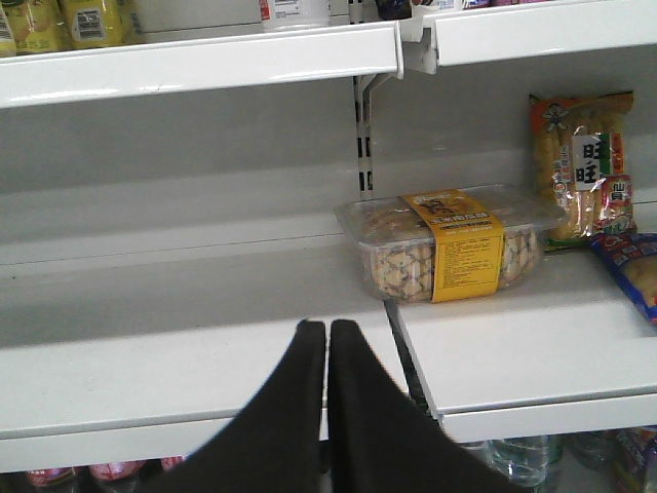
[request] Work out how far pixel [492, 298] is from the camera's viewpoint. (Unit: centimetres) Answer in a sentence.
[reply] Along the camera's viewing axis, pixel [492, 298] is 57.0 cm out.
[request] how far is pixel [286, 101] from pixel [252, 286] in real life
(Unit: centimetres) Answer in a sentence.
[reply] Measured point to point, pixel [252, 286] and pixel [286, 101] are 25.2 cm apart.
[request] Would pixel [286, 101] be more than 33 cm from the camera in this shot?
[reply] Yep.
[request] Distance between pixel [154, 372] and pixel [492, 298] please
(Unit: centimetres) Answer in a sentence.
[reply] The real-world distance between pixel [154, 372] and pixel [492, 298] is approximately 36.7 cm.
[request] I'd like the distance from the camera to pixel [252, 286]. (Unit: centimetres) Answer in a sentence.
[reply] Along the camera's viewing axis, pixel [252, 286] is 65.7 cm out.
